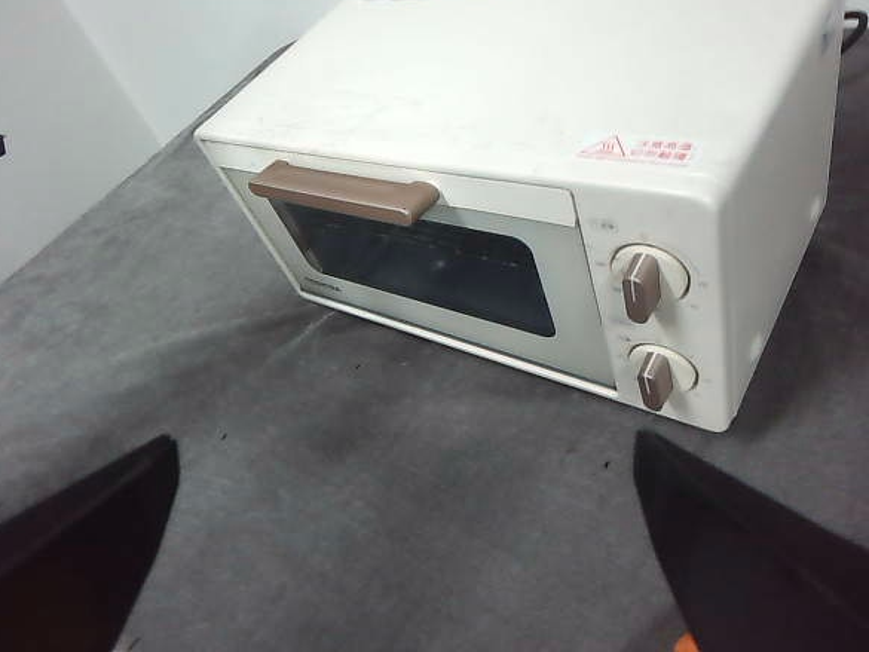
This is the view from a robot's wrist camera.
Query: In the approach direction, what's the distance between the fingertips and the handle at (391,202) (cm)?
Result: The handle at (391,202) is 25.6 cm ahead.
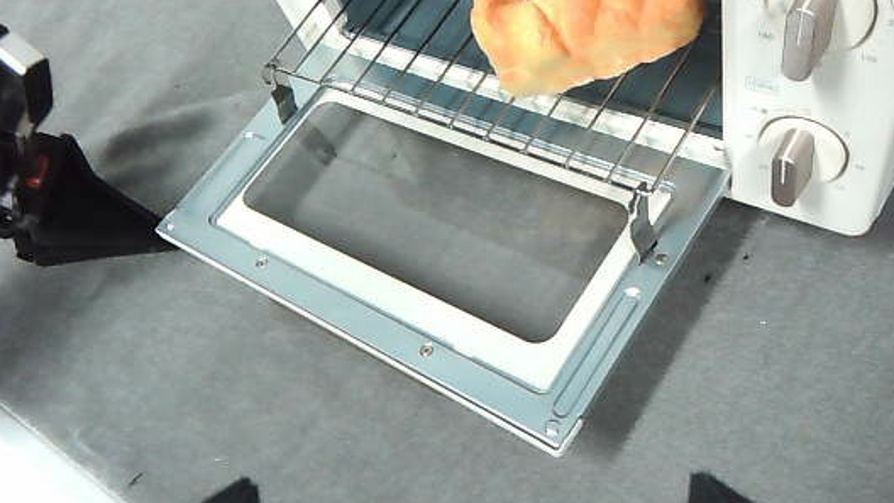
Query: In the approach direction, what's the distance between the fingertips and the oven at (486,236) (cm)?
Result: The oven at (486,236) is 33.1 cm ahead.
